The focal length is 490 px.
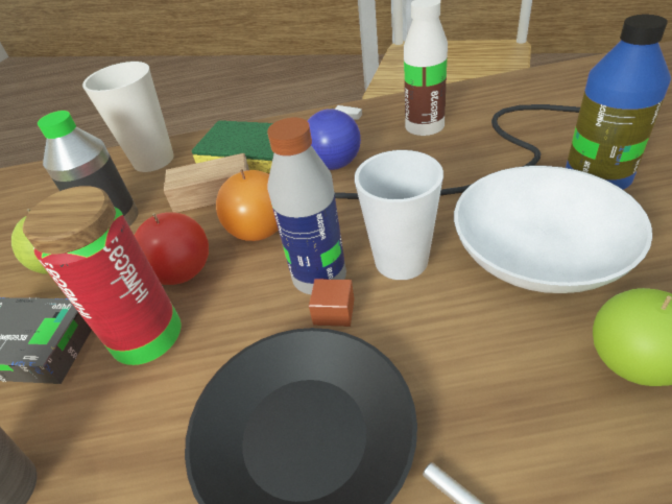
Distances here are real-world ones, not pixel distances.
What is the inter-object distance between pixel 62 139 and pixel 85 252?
20.9cm

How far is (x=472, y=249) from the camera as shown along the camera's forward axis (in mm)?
388

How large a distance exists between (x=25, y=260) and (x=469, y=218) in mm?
417

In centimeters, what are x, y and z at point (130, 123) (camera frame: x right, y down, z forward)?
(-23.7, -14.9, 55.7)

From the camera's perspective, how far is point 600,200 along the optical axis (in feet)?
1.418

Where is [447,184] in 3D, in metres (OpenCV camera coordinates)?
(0.118, -0.072, 0.518)

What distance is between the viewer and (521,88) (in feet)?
2.114

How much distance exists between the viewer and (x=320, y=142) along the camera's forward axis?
1.695 feet

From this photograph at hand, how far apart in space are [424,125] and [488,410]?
14.12 inches

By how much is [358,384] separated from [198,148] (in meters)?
0.372

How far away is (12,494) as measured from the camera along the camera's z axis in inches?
12.17

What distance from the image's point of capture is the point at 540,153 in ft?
1.728

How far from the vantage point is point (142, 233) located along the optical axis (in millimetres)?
423

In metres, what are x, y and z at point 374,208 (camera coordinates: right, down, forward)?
(0.029, -0.033, 0.370)

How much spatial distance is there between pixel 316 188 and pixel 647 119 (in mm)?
298

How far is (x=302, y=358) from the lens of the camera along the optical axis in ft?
1.206

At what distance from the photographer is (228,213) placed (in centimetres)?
45.0

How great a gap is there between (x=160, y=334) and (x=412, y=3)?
41.3cm
